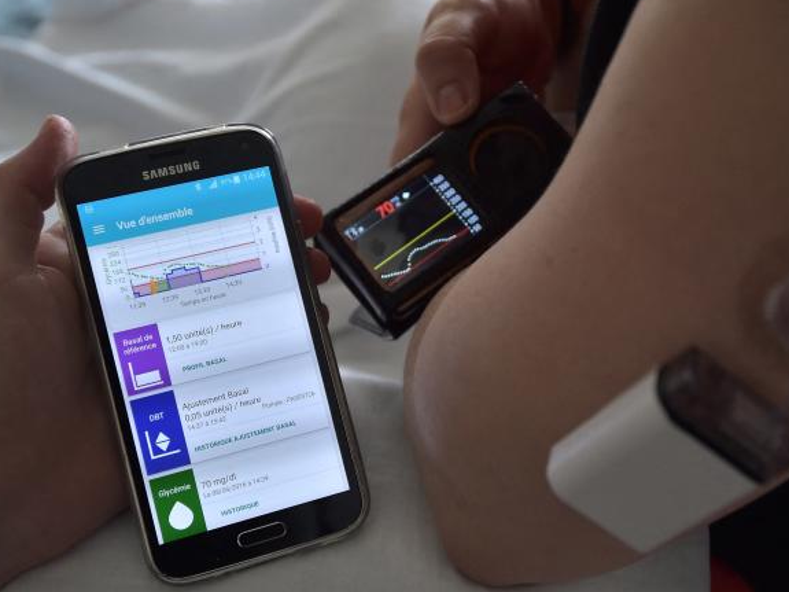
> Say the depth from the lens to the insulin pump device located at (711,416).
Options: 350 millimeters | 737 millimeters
350 millimeters
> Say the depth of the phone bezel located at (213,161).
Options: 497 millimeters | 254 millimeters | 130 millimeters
497 millimeters
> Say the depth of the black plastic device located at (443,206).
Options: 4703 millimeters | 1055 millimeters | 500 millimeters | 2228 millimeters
500 millimeters
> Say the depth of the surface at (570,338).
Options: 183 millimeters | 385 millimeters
385 millimeters
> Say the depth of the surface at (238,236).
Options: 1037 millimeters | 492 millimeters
492 millimeters
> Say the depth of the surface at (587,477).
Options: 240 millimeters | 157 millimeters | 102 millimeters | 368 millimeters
368 millimeters
